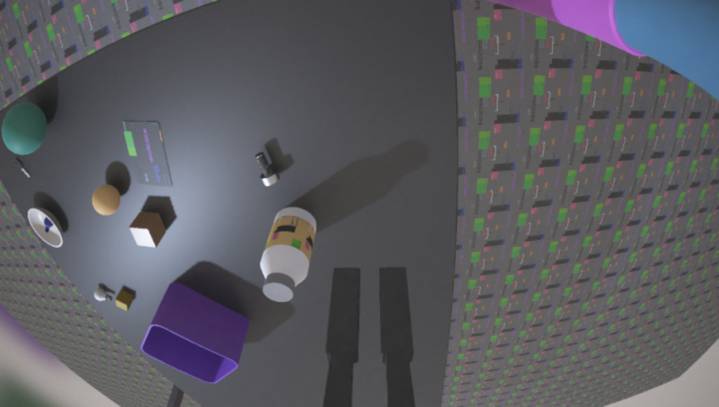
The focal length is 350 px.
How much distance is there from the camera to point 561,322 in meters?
1.873

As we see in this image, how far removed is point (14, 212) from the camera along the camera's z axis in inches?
58.96

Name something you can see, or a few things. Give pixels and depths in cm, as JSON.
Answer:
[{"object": "bottle", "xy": [287, 253], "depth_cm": 32.9}, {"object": "ball", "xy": [106, 199], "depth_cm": 34.9}, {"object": "block", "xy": [147, 229], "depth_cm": 37.4}, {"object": "bin", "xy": [199, 329], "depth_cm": 46.0}, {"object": "bolt", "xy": [268, 172], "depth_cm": 34.2}, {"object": "card", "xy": [147, 153], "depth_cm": 34.4}]

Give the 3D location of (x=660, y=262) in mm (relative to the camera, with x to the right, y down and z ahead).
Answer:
(1848, 362, 1539)

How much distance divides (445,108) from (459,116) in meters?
0.865

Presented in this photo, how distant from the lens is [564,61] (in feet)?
3.120

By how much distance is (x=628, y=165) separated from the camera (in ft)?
3.835

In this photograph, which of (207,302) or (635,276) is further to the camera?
(635,276)

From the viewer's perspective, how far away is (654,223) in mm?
1355

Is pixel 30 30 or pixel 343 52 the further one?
pixel 30 30

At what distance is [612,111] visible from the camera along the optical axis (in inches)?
40.76

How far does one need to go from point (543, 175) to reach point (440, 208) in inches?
41.96

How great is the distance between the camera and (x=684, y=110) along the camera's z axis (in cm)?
97.8

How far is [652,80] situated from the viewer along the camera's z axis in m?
0.934

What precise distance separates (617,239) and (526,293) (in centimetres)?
57.6

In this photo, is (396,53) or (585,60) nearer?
(396,53)

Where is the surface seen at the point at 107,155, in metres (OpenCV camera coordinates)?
(-0.313, -0.059, 0.347)

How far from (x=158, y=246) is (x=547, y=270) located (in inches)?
66.92
